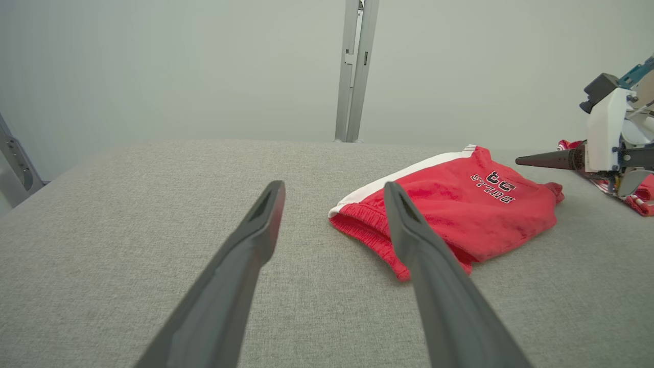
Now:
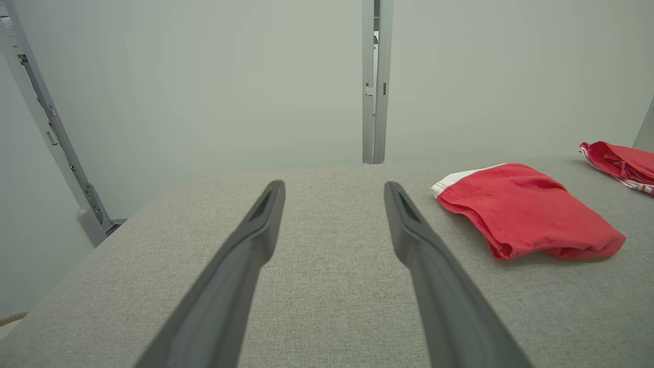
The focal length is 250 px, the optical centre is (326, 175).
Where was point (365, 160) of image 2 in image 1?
[337, 135]
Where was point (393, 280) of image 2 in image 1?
[355, 291]
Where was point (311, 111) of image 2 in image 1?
[282, 75]
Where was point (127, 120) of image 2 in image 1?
[56, 64]
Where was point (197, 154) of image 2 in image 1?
[145, 111]
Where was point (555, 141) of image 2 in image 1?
[526, 134]
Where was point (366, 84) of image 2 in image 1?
[345, 50]
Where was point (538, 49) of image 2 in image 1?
[528, 36]
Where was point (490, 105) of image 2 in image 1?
[471, 90]
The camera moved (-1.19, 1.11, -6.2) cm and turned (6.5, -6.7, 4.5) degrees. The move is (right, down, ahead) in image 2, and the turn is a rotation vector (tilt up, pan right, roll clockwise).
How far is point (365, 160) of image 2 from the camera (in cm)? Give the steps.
Same point in image 1: (337, 135)
Lens distortion: small
Without the rotation = (337, 135) rotated by (-6.5, 6.7, -4.5) degrees = (364, 162)
Disparity in y = 162 - 160 = 2 px, too small to triangulate
Depth by eye: about 87.2 cm
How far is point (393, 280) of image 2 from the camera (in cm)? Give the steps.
Same point in image 1: (355, 291)
Lens distortion: small
Without the rotation = (355, 291) rotated by (-6.5, 6.7, -4.5) degrees = (399, 327)
Disparity in y = 327 - 280 = 47 px
Pixels from centre = 327 - 175 = 152 px
Depth = (focal length * move down - pixels from centre * move ahead) / disparity = (250 * 1.11 - 152 * (-6.2)) / 47 = (277.5 - (-942.4)) / 47 = 1219.9 / 47 = 26.0 cm
